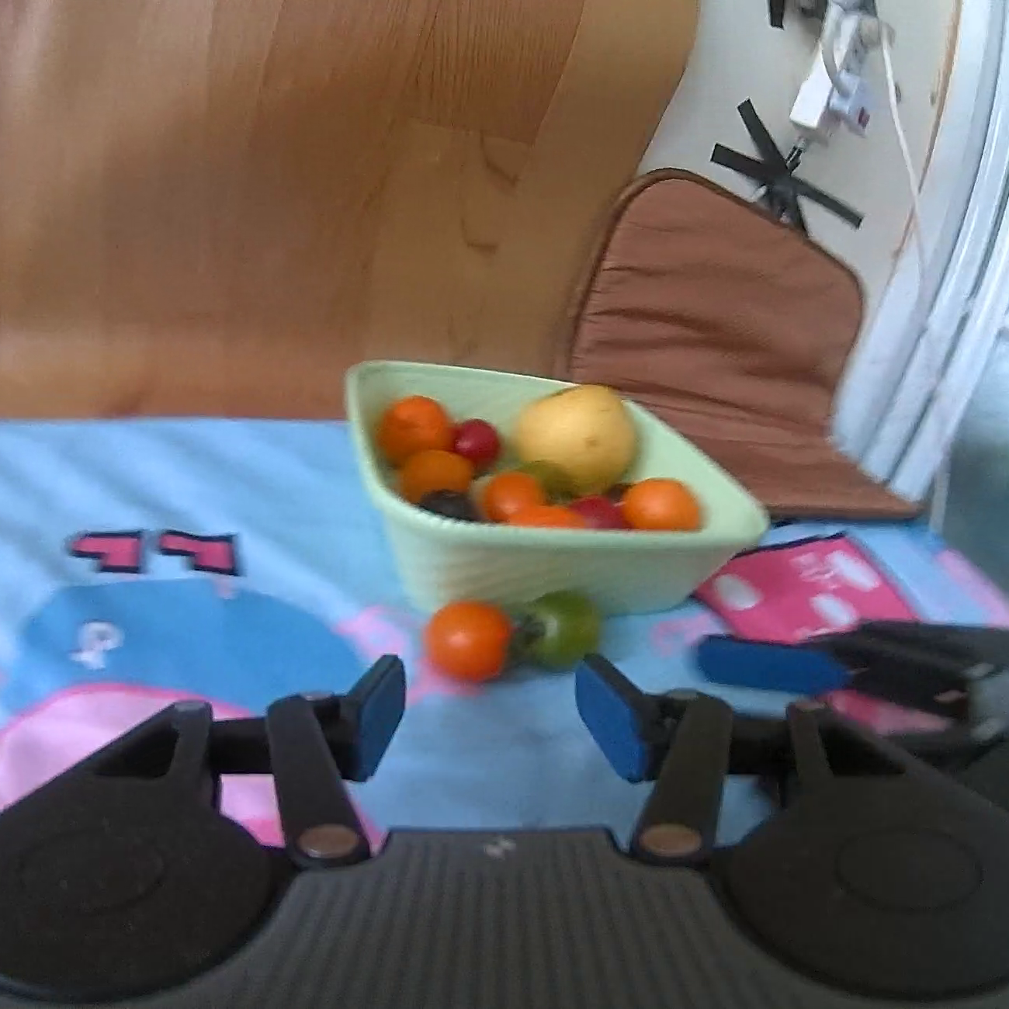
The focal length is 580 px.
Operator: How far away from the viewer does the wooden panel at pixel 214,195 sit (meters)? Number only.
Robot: 0.273
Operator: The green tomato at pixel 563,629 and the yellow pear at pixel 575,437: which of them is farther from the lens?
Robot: yellow pear
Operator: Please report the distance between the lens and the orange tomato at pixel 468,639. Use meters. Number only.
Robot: 0.183
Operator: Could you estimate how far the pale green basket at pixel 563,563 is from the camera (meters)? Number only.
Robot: 0.198
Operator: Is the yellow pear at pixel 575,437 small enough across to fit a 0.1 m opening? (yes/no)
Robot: Yes.
